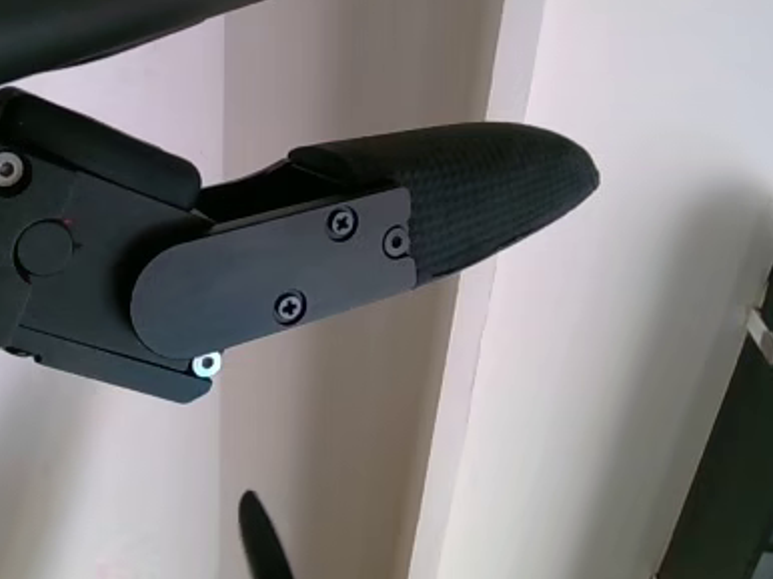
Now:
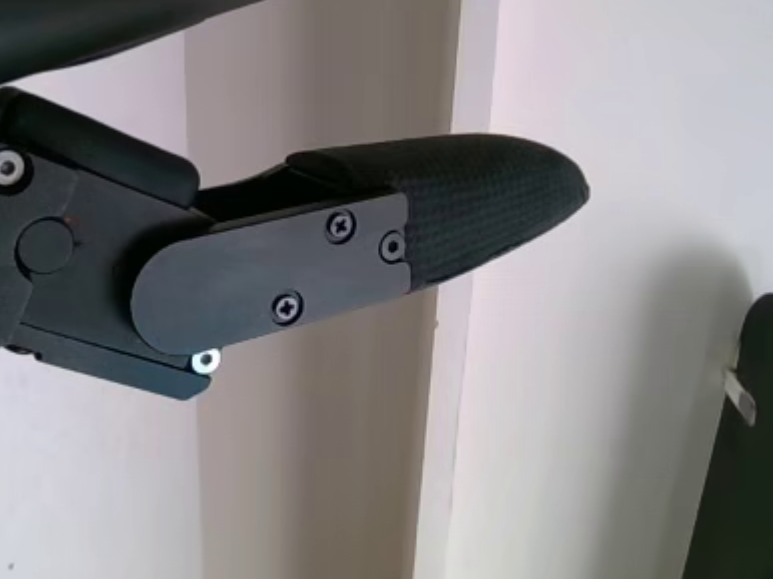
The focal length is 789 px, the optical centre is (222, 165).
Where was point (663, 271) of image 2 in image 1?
[697, 208]
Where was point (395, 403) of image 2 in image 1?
[412, 329]
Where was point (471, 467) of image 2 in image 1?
[484, 394]
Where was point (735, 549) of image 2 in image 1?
[742, 482]
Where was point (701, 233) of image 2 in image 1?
[740, 171]
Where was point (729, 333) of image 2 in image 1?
[758, 272]
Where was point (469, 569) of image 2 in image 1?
[474, 492]
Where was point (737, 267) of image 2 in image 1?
out of view
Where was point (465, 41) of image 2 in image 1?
out of view
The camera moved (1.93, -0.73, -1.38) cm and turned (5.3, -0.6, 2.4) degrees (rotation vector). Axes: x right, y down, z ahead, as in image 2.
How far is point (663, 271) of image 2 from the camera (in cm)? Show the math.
In image 1: (697, 208)
Lens distortion: small
Without the rotation = (697, 208) rotated by (-5.3, 0.6, -2.4) degrees = (715, 262)
Parallax in x = 715 - 663 = 52 px
Pixels from centre = 715 - 222 = 493 px
Depth = (focal length * move right - pixels from centre * move ahead) / parallax = (789 * 1.93 - 493 * (-1.38)) / 52 = (1522.77 - (-680.34)) / 52 = 2203.11 / 52 = 42.4 cm
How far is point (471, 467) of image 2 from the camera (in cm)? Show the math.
In image 1: (484, 394)
Lens distortion: small
Without the rotation = (484, 394) rotated by (-5.3, 0.6, -2.4) degrees = (513, 465)
Parallax in x = 513 - 471 = 42 px
Pixels from centre = 513 - 222 = 291 px
Depth = (focal length * move right - pixels from centre * move ahead) / parallax = (789 * 1.93 - 291 * (-1.38)) / 42 = (1522.77 - (-401.58)) / 42 = 1924.35 / 42 = 45.8 cm
